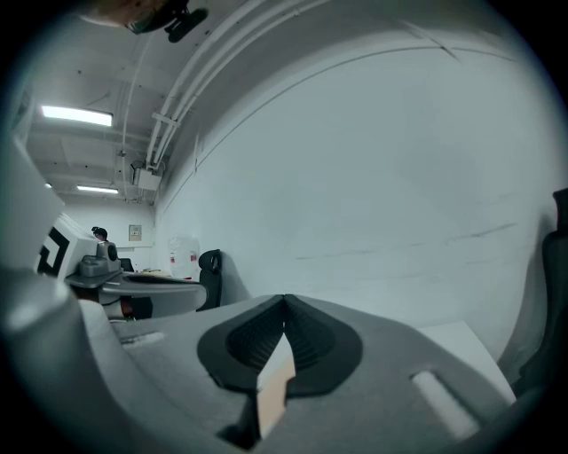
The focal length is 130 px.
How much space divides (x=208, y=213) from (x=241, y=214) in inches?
20.23

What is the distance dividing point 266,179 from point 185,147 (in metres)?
2.46

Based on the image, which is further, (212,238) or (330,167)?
(212,238)

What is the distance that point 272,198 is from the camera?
741mm

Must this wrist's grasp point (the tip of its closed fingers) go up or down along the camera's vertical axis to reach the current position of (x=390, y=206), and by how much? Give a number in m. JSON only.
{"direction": "up", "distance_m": 0.124}

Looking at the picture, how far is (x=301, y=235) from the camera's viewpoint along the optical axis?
0.63m

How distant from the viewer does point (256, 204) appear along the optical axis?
2.647 ft

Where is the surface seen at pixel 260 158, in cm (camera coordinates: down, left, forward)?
(-43.7, 15.5, 81.6)

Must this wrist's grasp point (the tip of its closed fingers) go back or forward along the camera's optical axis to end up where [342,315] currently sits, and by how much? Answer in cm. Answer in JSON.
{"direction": "back", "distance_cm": 3.7}

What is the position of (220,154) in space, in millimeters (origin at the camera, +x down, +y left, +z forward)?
(-674, 609, 1127)

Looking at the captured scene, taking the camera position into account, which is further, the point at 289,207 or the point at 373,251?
the point at 289,207

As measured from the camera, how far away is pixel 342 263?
1.700 ft

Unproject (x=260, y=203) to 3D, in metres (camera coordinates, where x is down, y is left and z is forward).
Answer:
(-0.128, 0.141, 0.787)

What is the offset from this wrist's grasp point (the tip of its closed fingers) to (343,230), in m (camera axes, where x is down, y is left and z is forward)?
(-0.031, -0.255, 0.419)

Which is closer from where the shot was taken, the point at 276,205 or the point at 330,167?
the point at 330,167

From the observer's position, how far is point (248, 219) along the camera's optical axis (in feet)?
2.73

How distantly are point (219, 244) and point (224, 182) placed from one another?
0.51 m

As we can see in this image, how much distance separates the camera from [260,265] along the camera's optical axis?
0.76 meters

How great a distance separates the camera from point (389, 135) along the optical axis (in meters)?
0.42

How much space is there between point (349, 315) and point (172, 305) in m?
0.15

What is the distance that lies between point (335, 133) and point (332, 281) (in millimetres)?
695

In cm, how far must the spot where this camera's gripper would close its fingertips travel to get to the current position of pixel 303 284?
56.1

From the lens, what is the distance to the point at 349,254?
0.51 metres

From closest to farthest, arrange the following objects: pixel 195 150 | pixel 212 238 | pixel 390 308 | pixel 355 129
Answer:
pixel 390 308, pixel 355 129, pixel 212 238, pixel 195 150

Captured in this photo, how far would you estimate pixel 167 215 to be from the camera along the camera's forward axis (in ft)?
7.42

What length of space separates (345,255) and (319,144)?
0.55 meters

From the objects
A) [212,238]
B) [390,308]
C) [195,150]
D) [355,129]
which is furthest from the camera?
[195,150]
